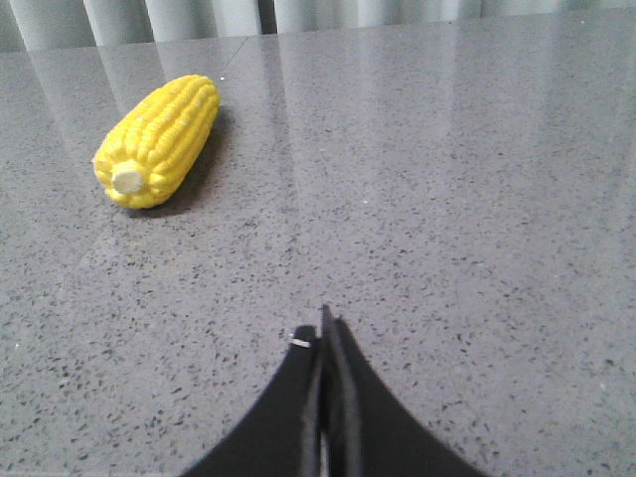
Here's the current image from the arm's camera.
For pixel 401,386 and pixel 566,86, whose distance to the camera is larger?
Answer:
pixel 566,86
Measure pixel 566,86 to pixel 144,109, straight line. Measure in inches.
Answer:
13.1 inches
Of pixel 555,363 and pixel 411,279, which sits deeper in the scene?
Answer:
pixel 411,279
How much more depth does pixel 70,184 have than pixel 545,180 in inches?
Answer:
1.9 inches
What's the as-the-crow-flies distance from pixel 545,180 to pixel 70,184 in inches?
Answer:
11.8 inches
